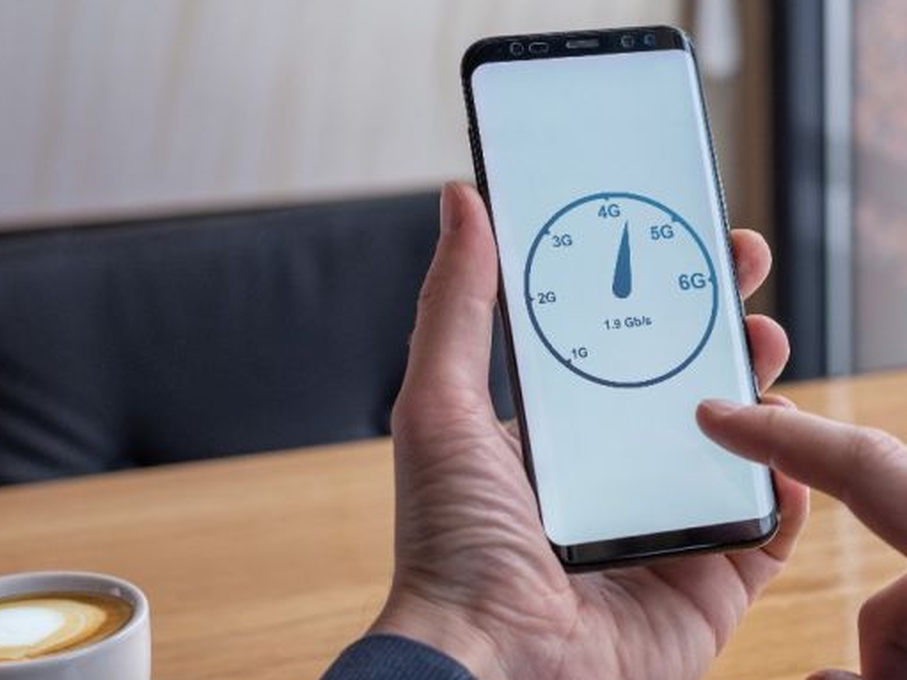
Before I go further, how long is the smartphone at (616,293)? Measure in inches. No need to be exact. Approx. 6 inches.
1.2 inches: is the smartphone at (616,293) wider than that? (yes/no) Yes.
